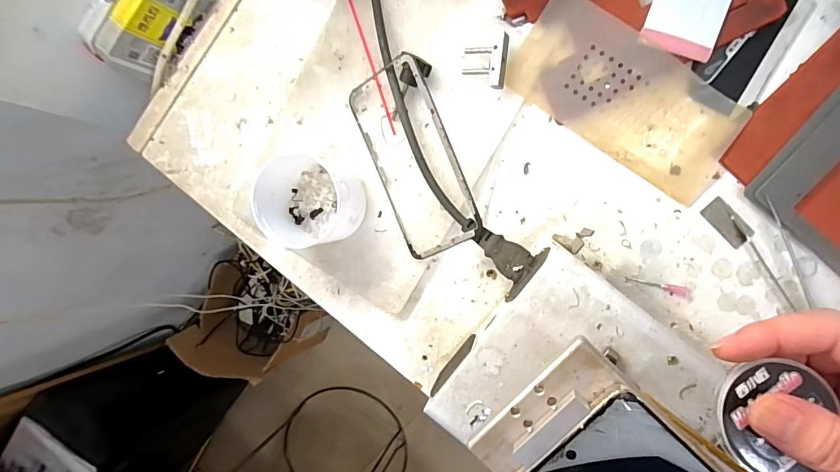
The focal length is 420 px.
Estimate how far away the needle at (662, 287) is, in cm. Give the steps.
Edge pixels: (626, 282), (690, 292)
Actual size ≈ 5.0 cm
Size in pixels = √((690 − 626)² + (292 − 282)²) = 65 px
Depth = focal length × actual size ÷ size in pixels = 420 × 5.0 ÷ 65 = 32.3 cm
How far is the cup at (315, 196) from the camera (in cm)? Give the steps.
Edge pixels: (250, 201), (366, 201)
Actual size ≈ 8.7 cm
Size in pixels = 366 − 250 = 116 px
Depth = focal length × actual size ÷ size in pixels = 420 × 8.7 ÷ 116 = 31.5 cm
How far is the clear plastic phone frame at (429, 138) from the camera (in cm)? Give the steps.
Edge pixels: (382, 68), (455, 245)
Actual size ≈ 14.5 cm
Size in pixels = √((455 − 382)² + (245 − 68)²) = 191 px
Depth = focal length × actual size ÷ size in pixels = 420 × 14.5 ÷ 191 = 31.9 cm
